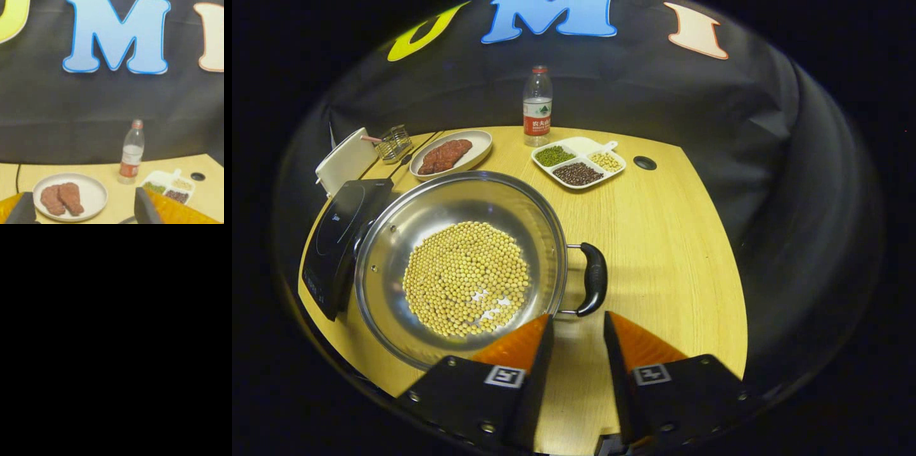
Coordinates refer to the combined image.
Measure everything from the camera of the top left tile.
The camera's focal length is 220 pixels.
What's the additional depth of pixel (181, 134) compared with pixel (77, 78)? 17.9 cm
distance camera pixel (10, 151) 69.0 cm
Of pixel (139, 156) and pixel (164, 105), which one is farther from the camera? pixel (164, 105)
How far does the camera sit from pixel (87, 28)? 60.2 cm
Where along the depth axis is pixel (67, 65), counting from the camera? 63.0 cm
